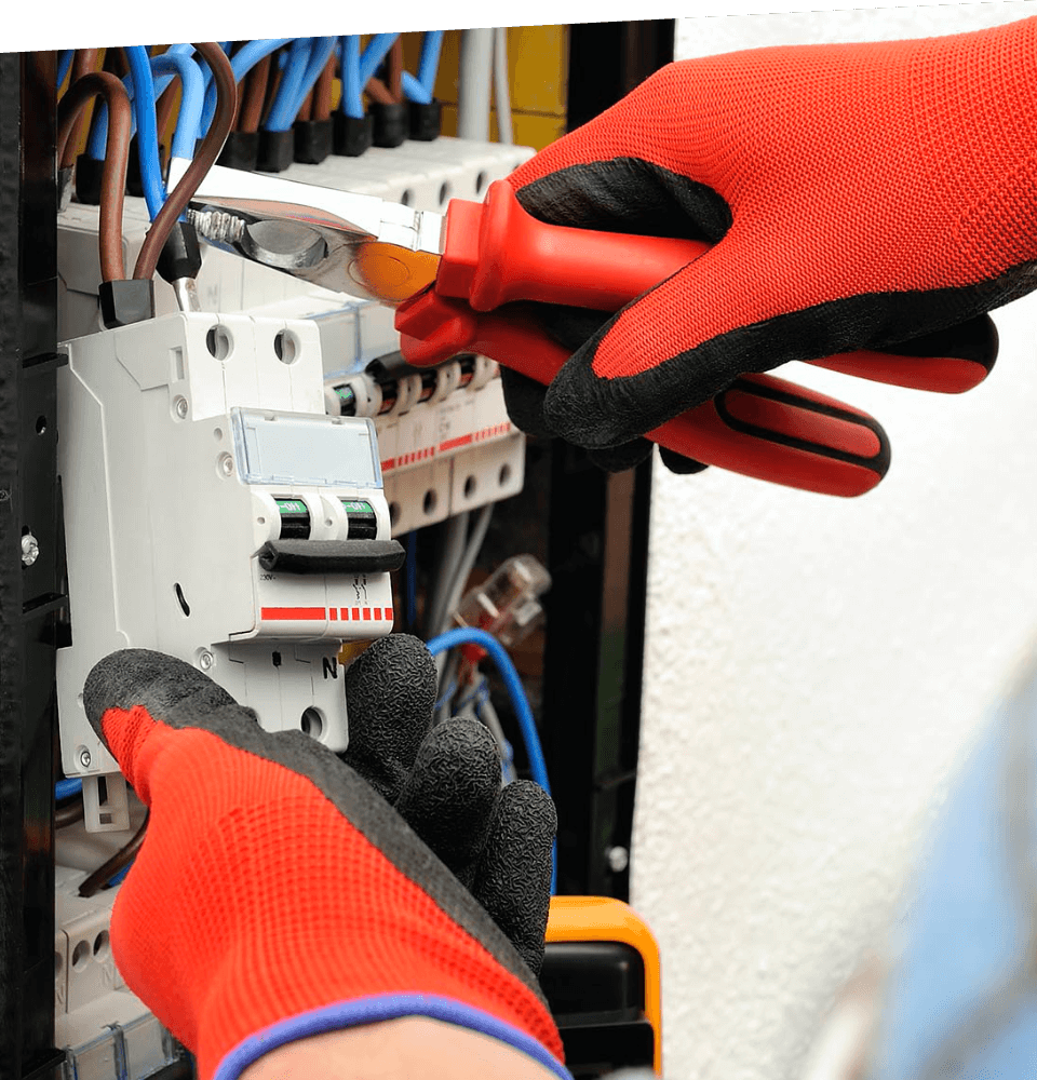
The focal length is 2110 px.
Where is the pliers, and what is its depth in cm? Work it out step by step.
Position in the image: (547, 264)
Edges: (171, 179), (884, 439)
Size in the image = √((884 - 171)² + (439 - 179)²) = 759 px
Real size ≈ 15.6 cm
Depth = focal length × real size / size in the image = 2110 × 15.6 / 759 = 43.4 cm
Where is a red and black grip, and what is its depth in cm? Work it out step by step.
Position in the image: (621, 275)
Edges: (448, 232), (980, 379)
Size in the image = √((980 - 448)² + (379 - 232)²) = 552 px
Real size ≈ 11.2 cm
Depth = focal length × real size / size in the image = 2110 × 11.2 / 552 = 42.8 cm
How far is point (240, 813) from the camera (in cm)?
35.1
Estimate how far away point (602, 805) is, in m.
0.642
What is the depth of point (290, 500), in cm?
40.6
